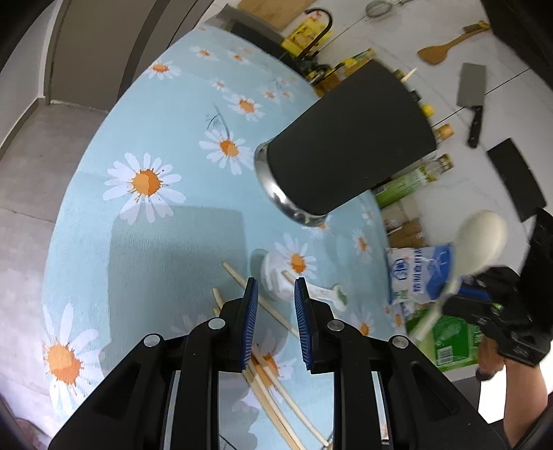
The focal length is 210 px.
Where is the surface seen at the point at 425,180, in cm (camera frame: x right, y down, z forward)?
(30.7, -10.7, 35.8)

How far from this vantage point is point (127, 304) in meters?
0.094

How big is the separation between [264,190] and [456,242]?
15.81 inches

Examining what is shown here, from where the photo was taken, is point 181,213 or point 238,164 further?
point 238,164

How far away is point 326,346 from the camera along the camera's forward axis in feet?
0.228

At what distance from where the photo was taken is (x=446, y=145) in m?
0.355

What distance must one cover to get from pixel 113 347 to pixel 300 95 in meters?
0.561

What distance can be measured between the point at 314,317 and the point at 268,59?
63.8 centimetres

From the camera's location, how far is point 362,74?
0.132m

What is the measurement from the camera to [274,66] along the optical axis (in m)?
0.440

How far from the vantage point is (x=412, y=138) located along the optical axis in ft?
0.443

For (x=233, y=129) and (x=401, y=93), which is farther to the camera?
(x=233, y=129)

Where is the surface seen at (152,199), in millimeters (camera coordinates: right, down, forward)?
(-87, -22, 129)

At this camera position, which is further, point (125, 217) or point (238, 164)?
point (238, 164)

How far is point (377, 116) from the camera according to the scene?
0.134 meters

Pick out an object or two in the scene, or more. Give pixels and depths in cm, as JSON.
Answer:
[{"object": "white spoon", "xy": [276, 280], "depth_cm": 16.9}]

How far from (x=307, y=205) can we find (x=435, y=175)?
33.7cm

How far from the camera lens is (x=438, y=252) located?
316mm
